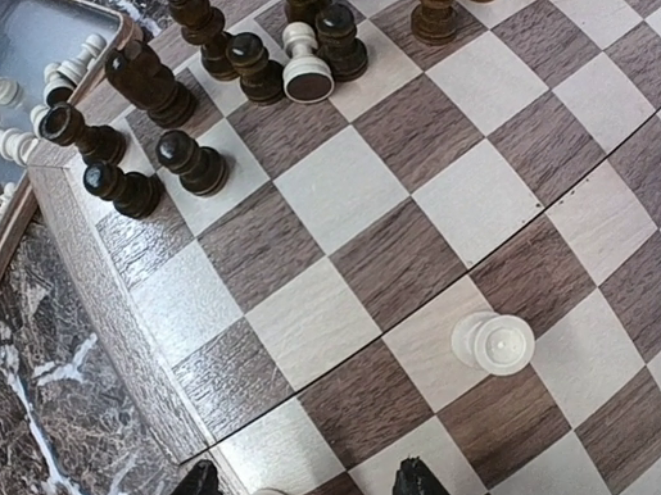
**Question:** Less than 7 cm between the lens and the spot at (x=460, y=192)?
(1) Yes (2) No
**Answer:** (2)

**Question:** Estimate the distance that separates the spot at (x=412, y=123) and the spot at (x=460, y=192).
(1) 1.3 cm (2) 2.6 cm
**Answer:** (2)

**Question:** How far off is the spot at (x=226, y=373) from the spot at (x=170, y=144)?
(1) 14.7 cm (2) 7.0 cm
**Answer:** (2)

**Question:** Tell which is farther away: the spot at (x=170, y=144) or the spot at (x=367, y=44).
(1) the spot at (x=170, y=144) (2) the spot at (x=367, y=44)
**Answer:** (2)

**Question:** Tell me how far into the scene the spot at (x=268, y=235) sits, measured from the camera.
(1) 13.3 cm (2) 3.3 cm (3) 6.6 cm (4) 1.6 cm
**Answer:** (1)

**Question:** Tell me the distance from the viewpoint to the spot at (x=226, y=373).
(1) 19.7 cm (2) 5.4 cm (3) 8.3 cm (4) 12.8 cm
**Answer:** (4)

